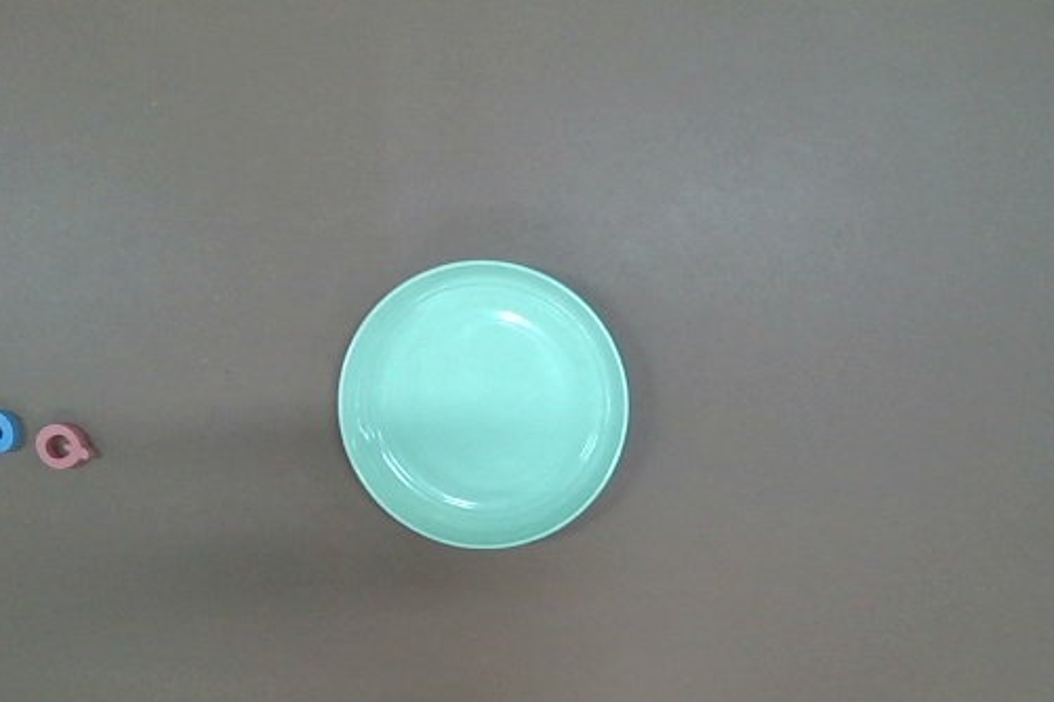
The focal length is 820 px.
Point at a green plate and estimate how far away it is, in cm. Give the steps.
Location: (482, 381)
Edges: (339, 404), (627, 404)
Size in pixels = 627 - 339 = 288 px
Physical size ≈ 19.7 cm
Depth = focal length × physical size / size in pixels = 820 × 19.7 / 288 = 56.1 cm
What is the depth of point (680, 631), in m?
0.61
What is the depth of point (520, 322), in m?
0.57
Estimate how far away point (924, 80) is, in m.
0.54
